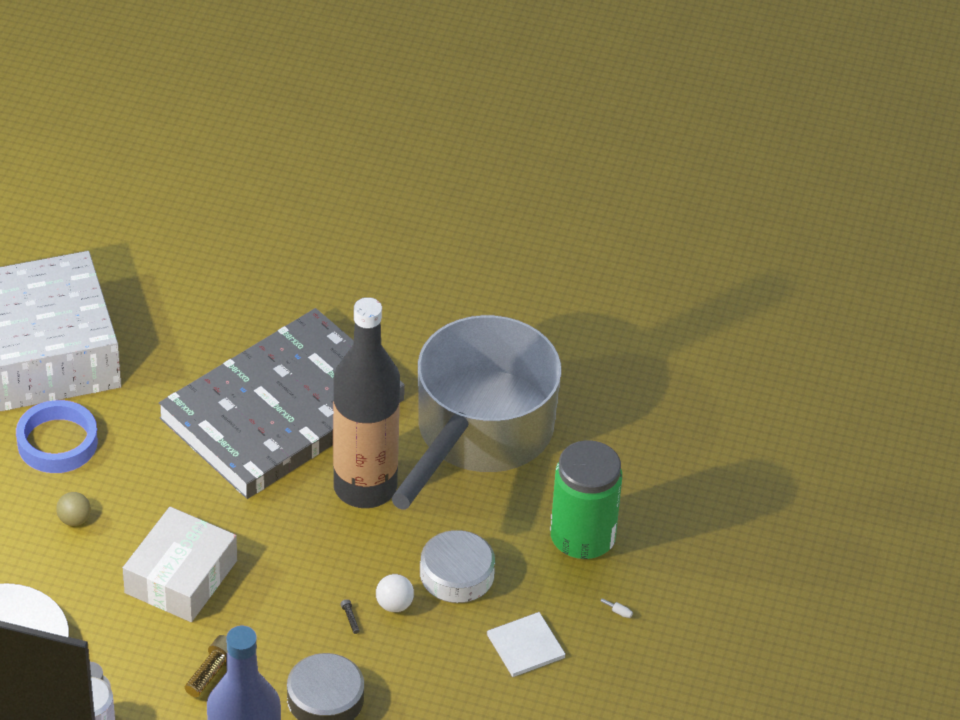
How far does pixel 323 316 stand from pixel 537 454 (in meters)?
0.328

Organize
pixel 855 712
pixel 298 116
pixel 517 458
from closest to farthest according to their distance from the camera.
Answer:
pixel 855 712 < pixel 517 458 < pixel 298 116

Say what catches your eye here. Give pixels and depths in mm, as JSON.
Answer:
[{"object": "can", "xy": [457, 566], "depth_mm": 3418}, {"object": "ball", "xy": [73, 509], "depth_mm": 3454}]

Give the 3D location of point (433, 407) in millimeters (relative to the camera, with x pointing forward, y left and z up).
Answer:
(3522, 55, -56)

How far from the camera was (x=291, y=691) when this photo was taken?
3291 mm

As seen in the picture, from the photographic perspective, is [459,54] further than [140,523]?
Yes

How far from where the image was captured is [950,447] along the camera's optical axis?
3617 millimetres

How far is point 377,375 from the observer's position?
11.059 feet

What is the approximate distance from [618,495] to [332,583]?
0.344 metres

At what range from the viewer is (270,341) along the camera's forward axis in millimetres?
3655

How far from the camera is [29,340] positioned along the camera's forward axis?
11.718 ft

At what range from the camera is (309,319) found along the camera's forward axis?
145.01 inches

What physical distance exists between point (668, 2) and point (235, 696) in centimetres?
148.8

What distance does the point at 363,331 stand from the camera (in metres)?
3.331

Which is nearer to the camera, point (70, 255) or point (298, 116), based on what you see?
point (70, 255)

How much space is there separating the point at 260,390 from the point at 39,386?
264 millimetres

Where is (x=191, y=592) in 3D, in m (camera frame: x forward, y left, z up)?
(3.362, 0.324, -0.261)

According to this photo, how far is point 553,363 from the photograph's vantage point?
11.749ft
